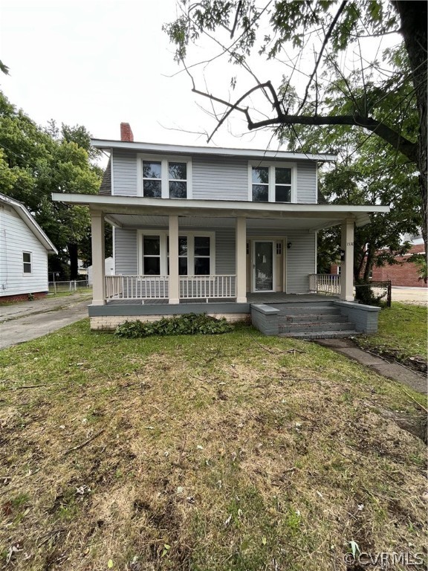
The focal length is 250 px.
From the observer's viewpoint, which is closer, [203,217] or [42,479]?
[42,479]

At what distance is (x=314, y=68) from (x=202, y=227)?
21.2ft

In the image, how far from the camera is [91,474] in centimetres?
203

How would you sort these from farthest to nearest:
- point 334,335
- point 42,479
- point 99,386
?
point 334,335
point 99,386
point 42,479

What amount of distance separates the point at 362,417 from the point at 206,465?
1.83 m

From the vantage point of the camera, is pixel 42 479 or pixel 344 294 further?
pixel 344 294

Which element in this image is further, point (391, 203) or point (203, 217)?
point (391, 203)

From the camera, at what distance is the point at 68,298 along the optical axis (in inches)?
611

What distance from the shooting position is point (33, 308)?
1141 cm

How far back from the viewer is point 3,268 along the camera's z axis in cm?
1210

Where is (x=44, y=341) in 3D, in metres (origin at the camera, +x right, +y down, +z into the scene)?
(-3.91, 1.29, 5.76)

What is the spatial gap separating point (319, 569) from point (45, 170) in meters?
28.2

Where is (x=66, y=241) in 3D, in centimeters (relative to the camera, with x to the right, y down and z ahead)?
(-1445, -433, 2448)

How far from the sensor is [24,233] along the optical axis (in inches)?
545

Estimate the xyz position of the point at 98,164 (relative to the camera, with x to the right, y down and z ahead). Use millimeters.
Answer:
(-14999, -15675, 32438)

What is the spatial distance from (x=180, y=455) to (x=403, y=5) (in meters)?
4.79

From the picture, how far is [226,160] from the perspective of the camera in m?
9.15

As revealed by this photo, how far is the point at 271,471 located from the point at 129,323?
5260 millimetres

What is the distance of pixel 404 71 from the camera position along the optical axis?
3.04 m

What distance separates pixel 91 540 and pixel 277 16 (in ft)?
18.6

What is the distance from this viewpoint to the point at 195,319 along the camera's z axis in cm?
685

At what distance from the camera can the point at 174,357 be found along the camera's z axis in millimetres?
4742

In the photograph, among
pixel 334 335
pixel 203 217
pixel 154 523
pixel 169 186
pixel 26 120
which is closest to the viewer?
pixel 154 523
